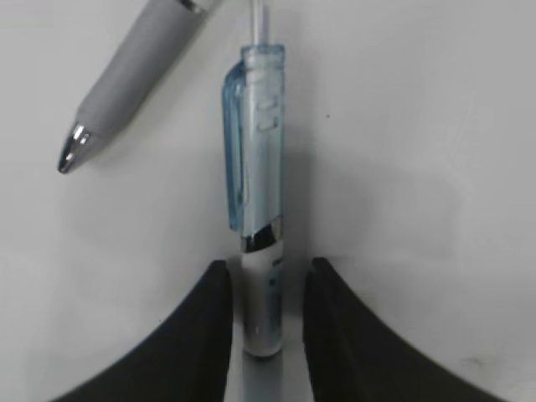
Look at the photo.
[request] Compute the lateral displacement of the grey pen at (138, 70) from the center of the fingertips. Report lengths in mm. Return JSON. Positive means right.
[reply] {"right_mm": -30}
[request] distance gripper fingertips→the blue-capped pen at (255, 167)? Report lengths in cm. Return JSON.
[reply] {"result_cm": 4}
